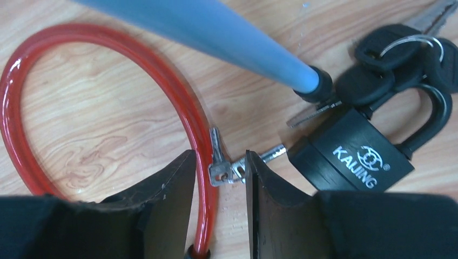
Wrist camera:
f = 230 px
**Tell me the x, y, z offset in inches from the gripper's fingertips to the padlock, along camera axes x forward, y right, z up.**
(-0.8, 2.9, 0.1)

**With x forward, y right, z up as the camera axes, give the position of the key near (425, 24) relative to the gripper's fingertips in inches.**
(-0.9, 4.6, 3.0)

